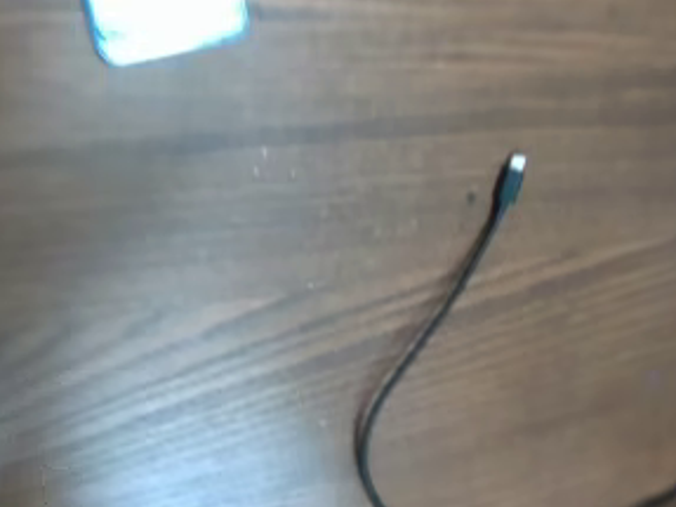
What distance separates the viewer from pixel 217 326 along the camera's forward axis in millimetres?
414

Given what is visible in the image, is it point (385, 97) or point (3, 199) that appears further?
point (385, 97)

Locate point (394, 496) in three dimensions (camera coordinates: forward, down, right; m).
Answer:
(0.480, 0.146, 0.033)

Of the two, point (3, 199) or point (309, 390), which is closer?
point (3, 199)

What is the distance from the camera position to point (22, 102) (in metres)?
0.353

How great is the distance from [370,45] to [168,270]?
0.160 meters

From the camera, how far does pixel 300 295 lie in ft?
1.399

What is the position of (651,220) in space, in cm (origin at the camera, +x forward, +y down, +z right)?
(49.8, -2.2, 19.9)

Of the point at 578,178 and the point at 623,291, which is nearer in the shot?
the point at 578,178

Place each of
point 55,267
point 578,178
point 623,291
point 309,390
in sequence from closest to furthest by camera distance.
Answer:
1. point 55,267
2. point 309,390
3. point 578,178
4. point 623,291

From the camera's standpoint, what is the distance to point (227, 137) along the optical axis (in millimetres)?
391

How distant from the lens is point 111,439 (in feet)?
1.343

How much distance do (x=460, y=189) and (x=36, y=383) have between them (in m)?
0.253

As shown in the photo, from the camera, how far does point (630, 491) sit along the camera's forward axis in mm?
547

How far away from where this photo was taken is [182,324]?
40.7cm

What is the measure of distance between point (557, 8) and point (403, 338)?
0.691 feet

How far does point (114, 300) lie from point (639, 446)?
36.7cm

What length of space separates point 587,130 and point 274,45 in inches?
7.93

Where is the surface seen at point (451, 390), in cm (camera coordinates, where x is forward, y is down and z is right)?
(47.6, 8.2, 6.8)

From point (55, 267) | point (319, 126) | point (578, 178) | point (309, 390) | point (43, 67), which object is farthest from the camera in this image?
point (578, 178)

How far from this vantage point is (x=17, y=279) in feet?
1.220

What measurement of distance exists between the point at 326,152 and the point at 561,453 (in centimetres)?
26.1

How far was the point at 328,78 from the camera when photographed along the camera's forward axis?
15.80 inches
